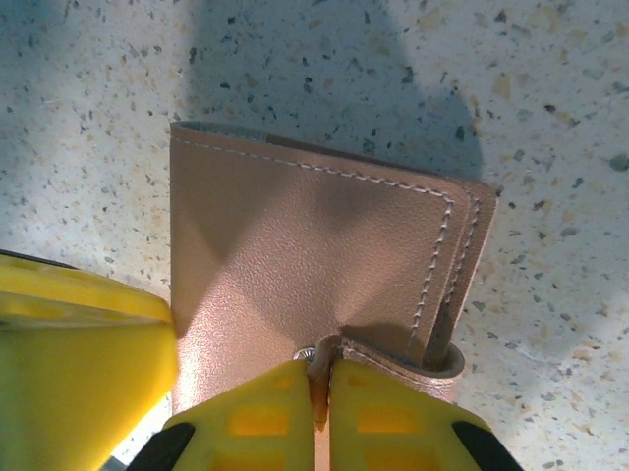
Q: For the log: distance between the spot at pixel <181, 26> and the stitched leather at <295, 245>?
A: About 6.8cm
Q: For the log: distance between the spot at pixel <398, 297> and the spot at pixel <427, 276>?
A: About 0.8cm
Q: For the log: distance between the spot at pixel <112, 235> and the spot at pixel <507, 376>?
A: About 13.4cm
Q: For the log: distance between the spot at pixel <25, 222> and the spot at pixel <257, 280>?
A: About 12.3cm
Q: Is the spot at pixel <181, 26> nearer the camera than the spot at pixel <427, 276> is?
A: No
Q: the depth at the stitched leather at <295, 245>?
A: About 9.0cm
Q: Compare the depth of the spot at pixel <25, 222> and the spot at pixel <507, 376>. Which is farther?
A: The spot at pixel <25, 222>
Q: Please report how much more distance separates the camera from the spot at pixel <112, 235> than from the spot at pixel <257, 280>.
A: About 4.2cm
